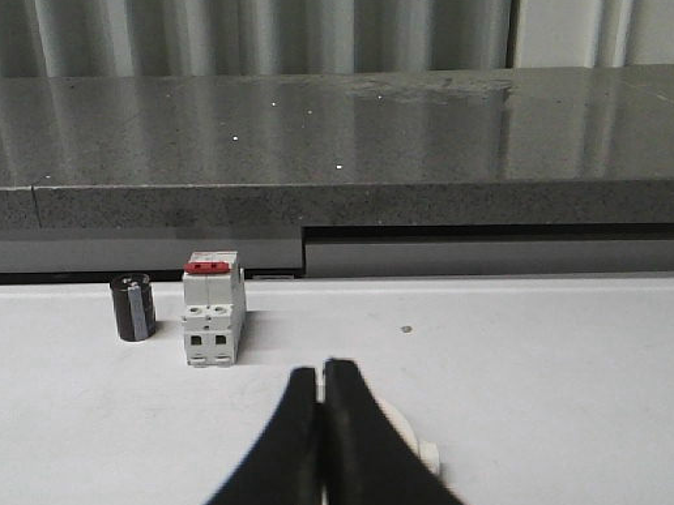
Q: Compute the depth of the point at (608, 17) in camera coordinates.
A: Approx. 997mm.
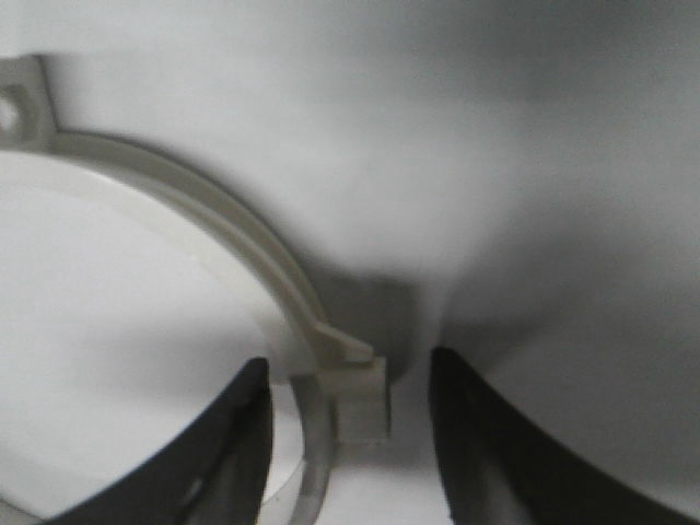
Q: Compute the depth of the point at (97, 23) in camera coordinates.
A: Approx. 100mm.
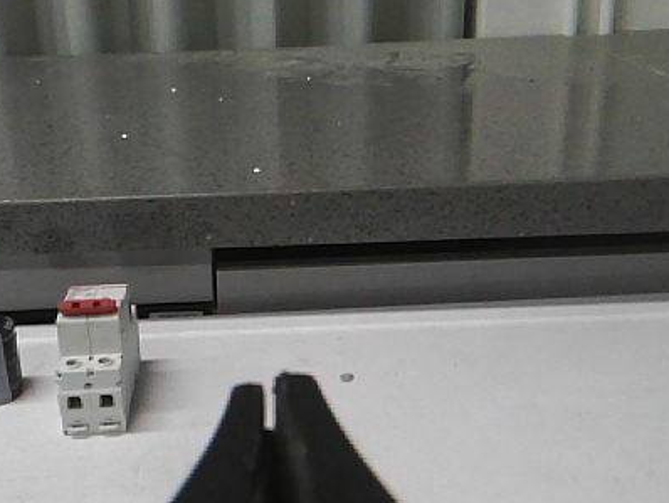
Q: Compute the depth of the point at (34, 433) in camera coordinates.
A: Approx. 458mm.
